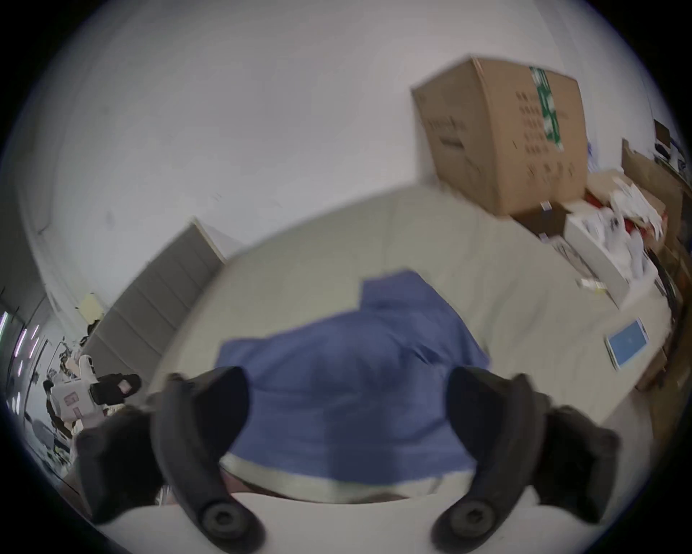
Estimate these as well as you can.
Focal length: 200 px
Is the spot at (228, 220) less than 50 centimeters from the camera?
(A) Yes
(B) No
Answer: (B)
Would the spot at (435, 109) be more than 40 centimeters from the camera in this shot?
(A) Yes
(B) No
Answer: (A)
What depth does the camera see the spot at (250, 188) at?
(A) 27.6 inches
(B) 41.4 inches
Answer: (B)
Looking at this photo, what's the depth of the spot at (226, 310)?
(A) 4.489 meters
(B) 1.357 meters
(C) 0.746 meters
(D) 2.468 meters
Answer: (C)
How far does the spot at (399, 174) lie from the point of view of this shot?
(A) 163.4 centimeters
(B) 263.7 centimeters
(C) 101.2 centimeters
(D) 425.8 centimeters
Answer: (C)
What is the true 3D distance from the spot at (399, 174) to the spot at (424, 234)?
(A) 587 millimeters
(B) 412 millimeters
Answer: (A)
